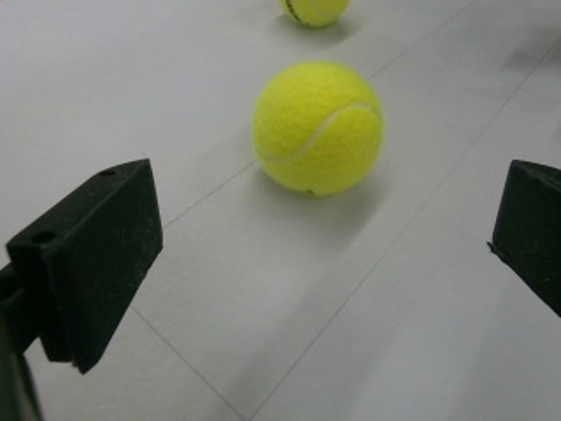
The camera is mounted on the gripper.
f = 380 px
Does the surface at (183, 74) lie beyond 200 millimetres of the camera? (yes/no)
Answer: yes
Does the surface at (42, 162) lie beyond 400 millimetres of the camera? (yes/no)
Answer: no
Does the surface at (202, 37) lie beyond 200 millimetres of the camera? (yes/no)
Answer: yes
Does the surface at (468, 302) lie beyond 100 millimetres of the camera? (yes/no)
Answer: yes
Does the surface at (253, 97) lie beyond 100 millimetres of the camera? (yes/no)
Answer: yes
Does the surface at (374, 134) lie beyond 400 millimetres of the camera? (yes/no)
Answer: no
